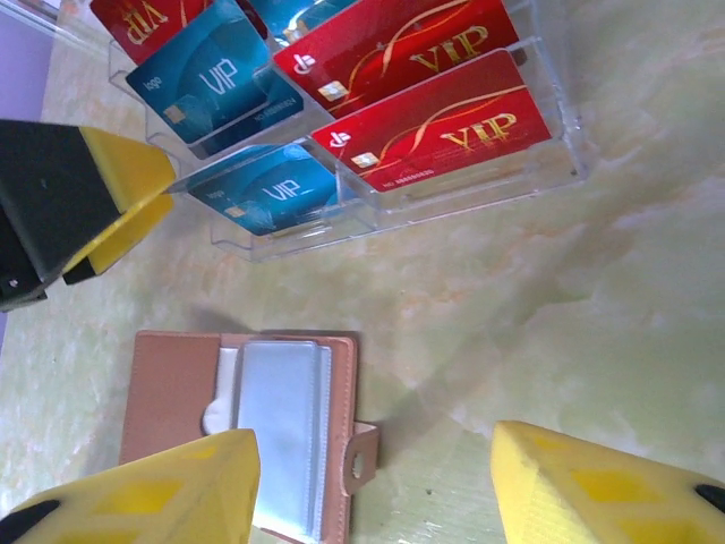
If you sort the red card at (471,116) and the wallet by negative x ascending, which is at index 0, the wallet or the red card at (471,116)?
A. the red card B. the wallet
A

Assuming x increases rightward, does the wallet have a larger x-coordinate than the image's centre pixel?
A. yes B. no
B

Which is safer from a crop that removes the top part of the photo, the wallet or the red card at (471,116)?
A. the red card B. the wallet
B

